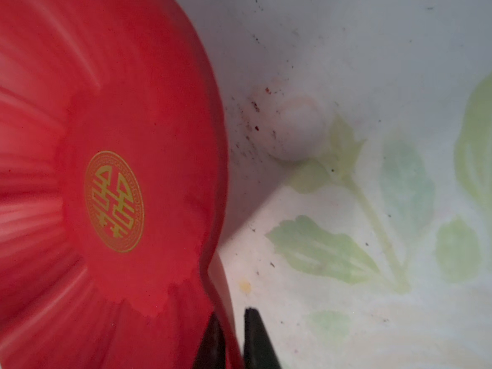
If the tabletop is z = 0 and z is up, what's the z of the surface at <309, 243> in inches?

Roughly 0.0 inches.

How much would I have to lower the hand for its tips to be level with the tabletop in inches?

Roughly 2.5 inches.

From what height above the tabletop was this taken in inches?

Roughly 5.6 inches.

